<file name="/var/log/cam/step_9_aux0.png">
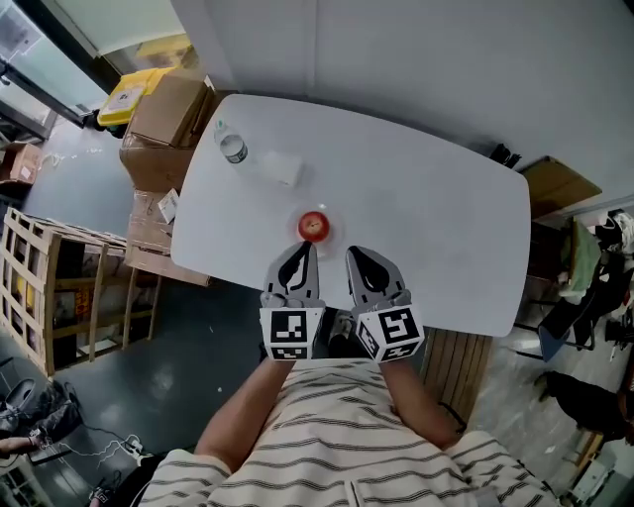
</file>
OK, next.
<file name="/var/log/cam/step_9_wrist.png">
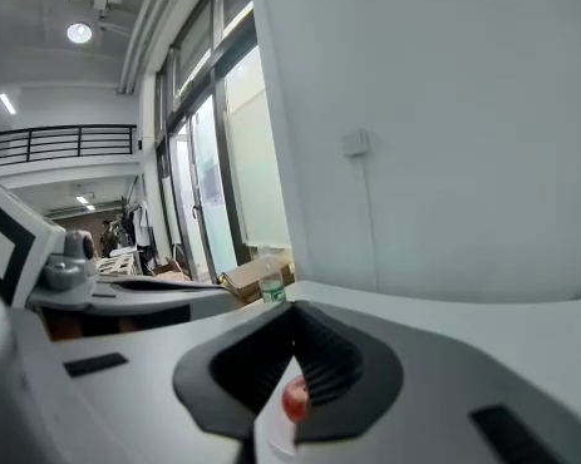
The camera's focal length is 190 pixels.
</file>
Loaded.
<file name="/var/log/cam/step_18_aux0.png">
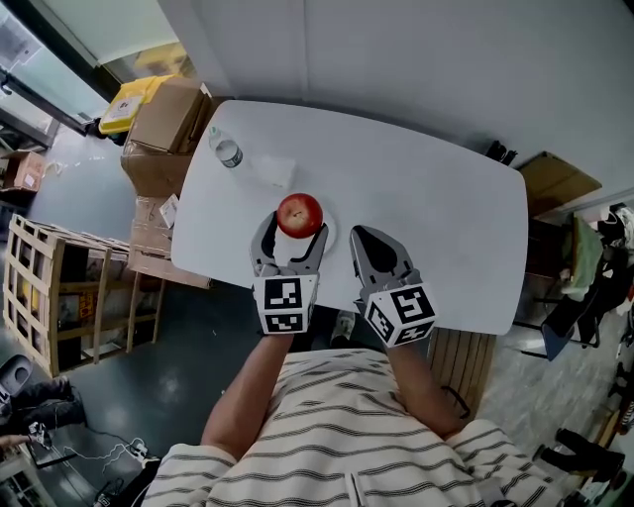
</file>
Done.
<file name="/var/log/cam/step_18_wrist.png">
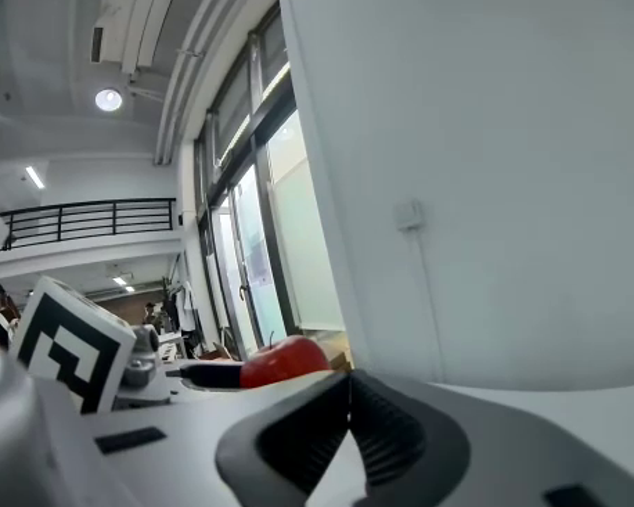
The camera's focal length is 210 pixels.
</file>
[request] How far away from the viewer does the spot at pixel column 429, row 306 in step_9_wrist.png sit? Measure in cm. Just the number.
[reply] 42.3
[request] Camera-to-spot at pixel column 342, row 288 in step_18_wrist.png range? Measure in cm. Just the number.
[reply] 80.7
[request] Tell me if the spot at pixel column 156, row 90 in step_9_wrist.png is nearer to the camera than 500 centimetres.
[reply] Yes.
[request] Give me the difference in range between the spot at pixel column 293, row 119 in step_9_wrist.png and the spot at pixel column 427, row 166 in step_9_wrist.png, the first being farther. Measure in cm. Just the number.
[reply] 26.4
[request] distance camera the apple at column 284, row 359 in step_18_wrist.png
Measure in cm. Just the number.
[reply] 15.4
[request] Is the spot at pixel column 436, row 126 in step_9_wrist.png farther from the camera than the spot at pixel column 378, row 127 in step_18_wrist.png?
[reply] No.
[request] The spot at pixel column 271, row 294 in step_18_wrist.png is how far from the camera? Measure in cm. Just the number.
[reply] 190.6
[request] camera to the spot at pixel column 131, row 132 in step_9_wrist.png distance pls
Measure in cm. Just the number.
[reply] 337.3
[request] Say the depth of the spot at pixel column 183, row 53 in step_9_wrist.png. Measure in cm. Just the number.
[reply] 208.4
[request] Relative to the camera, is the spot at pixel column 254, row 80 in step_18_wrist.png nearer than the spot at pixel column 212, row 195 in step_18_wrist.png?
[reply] Yes.
